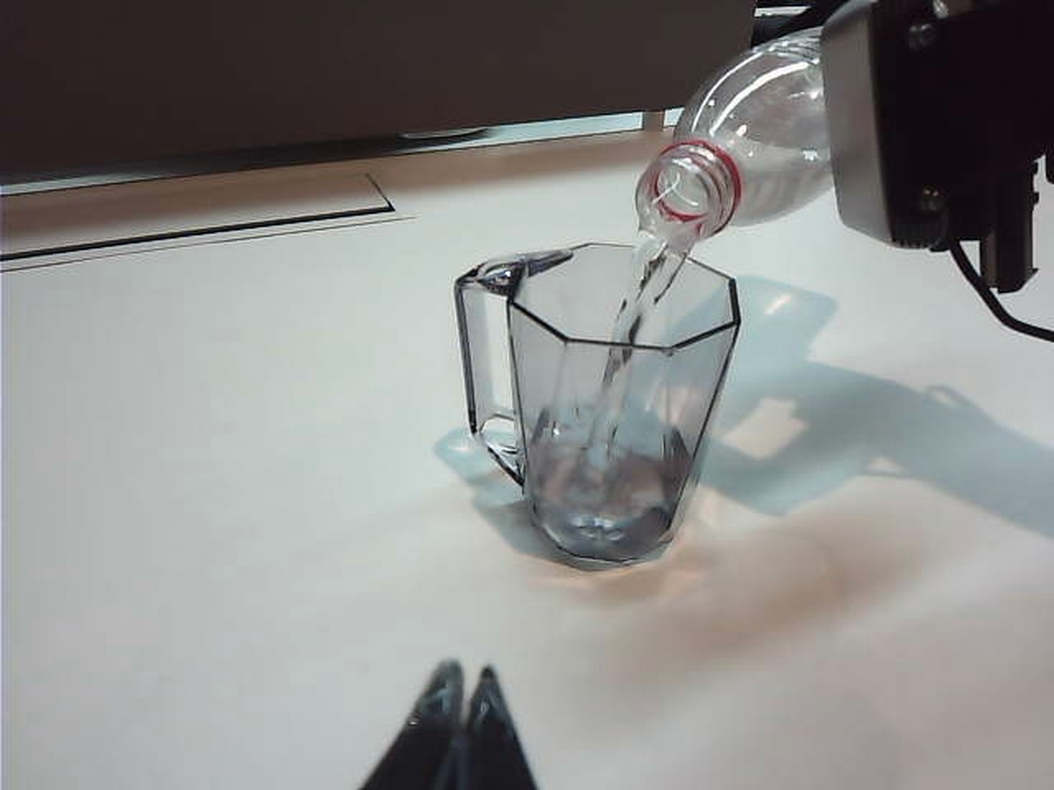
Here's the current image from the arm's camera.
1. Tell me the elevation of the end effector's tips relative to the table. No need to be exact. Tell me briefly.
The tool tip's height over the table is 14 centimeters.
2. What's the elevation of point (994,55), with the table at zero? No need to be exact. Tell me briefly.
Relative to the table, the height of point (994,55) is 18 centimeters.
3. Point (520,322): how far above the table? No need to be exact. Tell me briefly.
Relative to the table, the height of point (520,322) is 10 centimeters.
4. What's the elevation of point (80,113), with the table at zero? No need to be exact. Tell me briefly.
Measured up from the table, point (80,113) is at 6 centimeters.
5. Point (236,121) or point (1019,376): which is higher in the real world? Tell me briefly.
Of point (236,121) and point (1019,376), point (236,121) is higher.
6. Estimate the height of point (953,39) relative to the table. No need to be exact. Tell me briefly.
Measured up from the table, point (953,39) is at 19 centimeters.
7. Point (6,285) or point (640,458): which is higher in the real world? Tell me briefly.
The one that's higher is point (640,458).
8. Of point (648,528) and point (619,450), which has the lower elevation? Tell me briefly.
Of point (648,528) and point (619,450), point (648,528) is lower.
